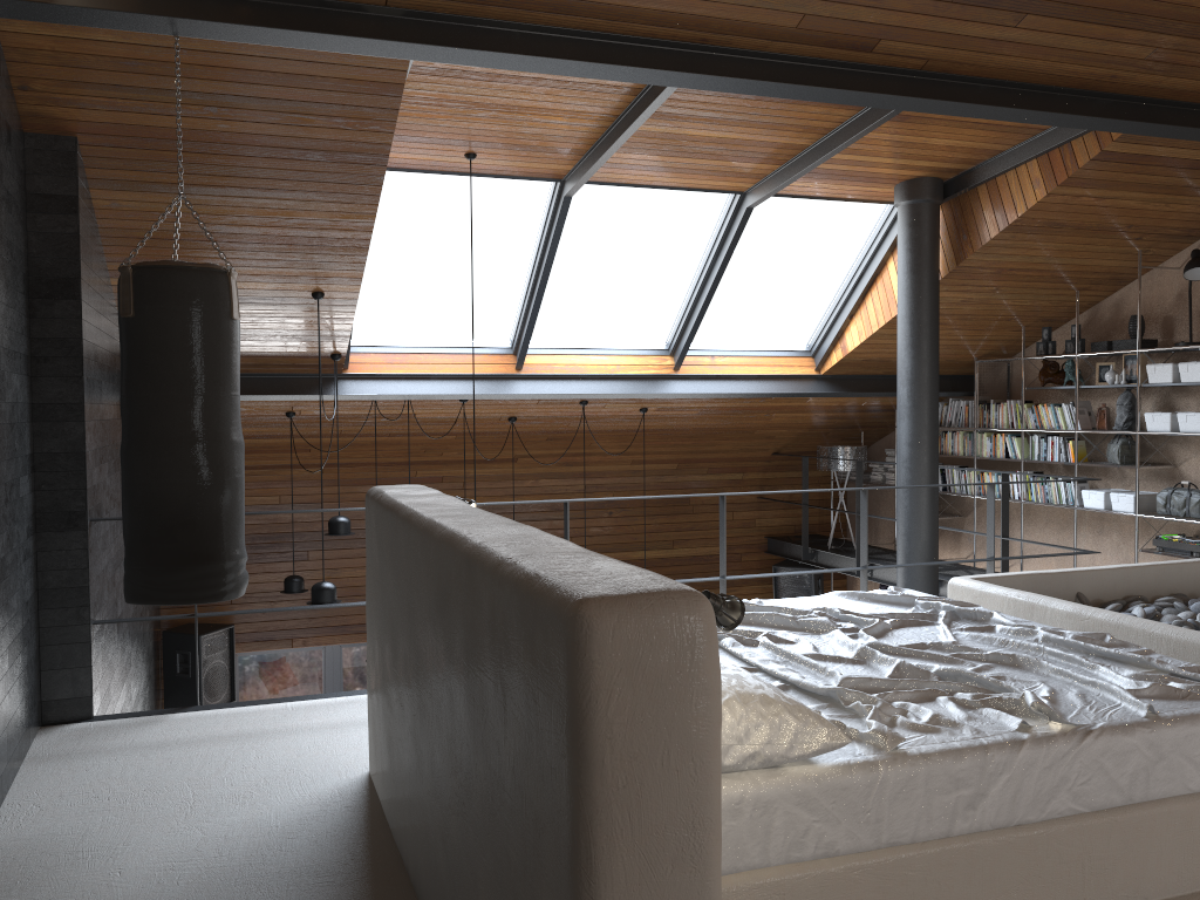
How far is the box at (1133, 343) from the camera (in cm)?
750.2
